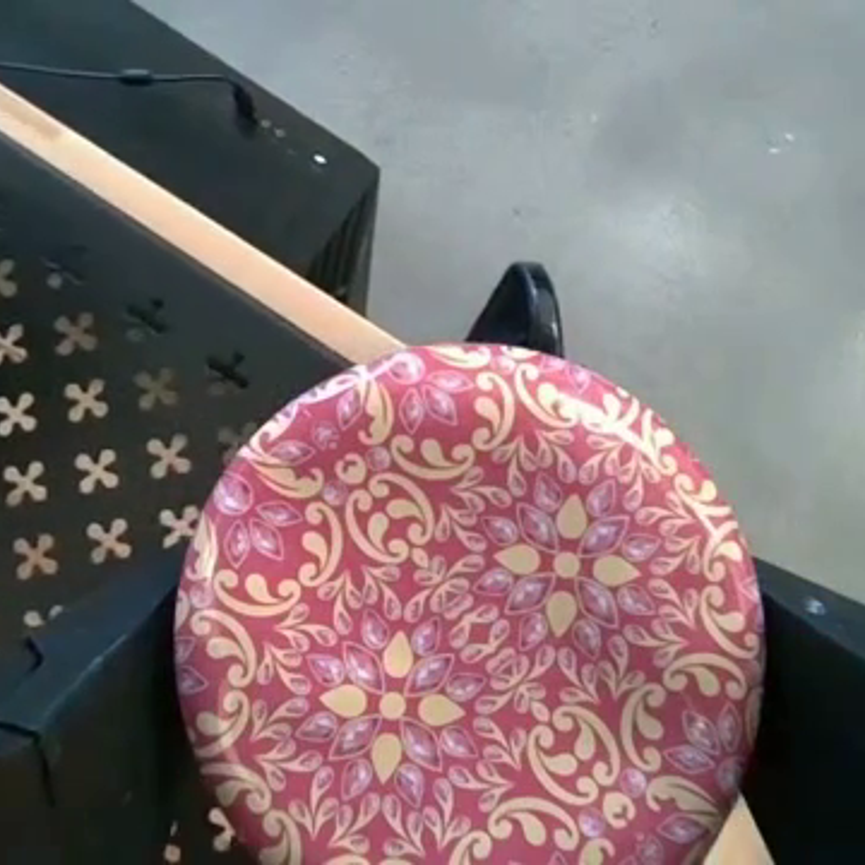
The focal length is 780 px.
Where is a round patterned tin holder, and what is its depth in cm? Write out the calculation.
Position in the image: (472, 611)
Edges: (179, 605), (760, 605)
Apparent size = 760 - 179 = 581 px
Physical size ≈ 6.1 cm
Depth = focal length * physical size / apparent size = 780 * 6.1 / 581 = 8.2 cm
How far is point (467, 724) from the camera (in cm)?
7.9
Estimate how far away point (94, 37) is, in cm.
68.2
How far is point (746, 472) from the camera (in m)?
1.07
